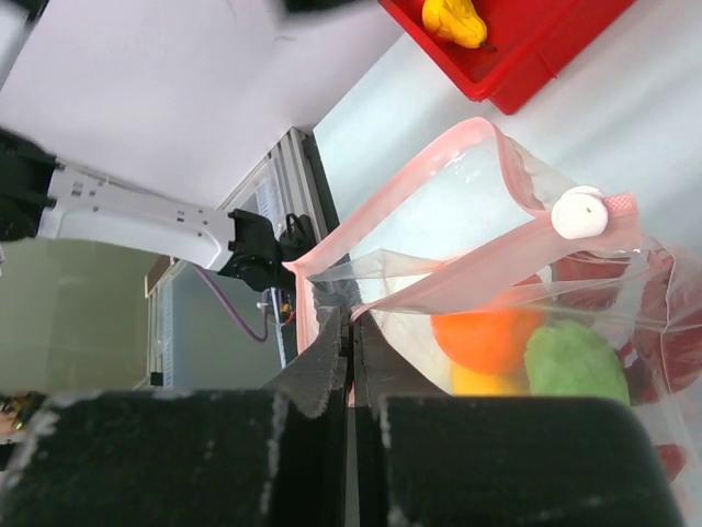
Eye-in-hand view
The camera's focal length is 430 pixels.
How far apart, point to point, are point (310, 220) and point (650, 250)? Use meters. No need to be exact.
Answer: Roughly 0.47 meters
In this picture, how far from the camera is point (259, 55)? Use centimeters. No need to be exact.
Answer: Roughly 68 centimeters
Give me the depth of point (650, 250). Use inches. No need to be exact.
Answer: Roughly 13 inches
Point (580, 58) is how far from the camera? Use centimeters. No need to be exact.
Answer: Roughly 44 centimeters
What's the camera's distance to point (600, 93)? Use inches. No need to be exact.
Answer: Roughly 16 inches
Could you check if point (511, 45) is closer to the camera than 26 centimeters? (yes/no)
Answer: No
